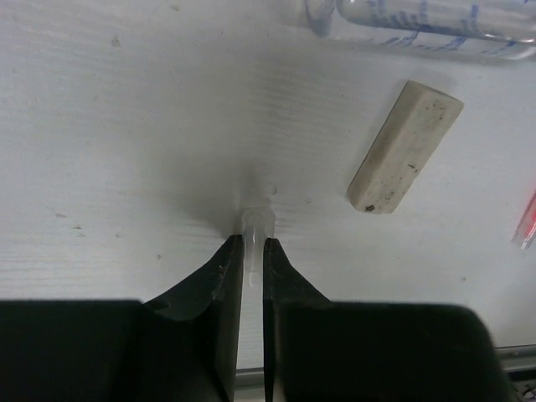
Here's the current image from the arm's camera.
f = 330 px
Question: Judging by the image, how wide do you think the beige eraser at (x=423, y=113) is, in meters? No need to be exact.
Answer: 0.02

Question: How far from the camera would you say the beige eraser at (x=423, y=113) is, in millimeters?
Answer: 119

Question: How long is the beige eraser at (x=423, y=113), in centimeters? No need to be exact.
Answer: 5

